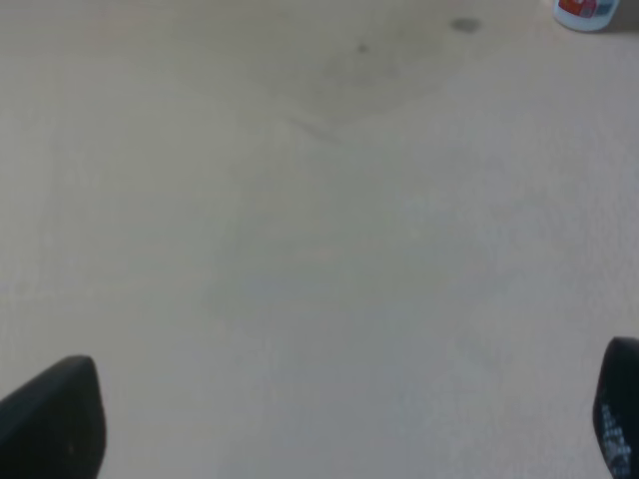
Input: Out of point 510,239 and point 318,393, which is closer in?
A: point 318,393 B: point 510,239
Output: A
Input: Tell me which of point 128,280 and point 29,59 is more distant from the lens.
A: point 128,280 B: point 29,59
Output: B
Input: Compute the depth of point 165,453 in camera coordinates.
A: 0.336 m B: 0.518 m C: 0.797 m D: 1.226 m
Output: A
Input: distance camera point 459,67
A: 0.314 m B: 1.279 m C: 0.801 m D: 0.502 m
Output: D
Input: the depth at point 626,72?
A: 1.002 m B: 0.247 m C: 0.123 m D: 0.498 m
Output: D
Input: Distance of point 459,67 relative to point 29,59?
A: 0.505 m B: 0.355 m
Output: B
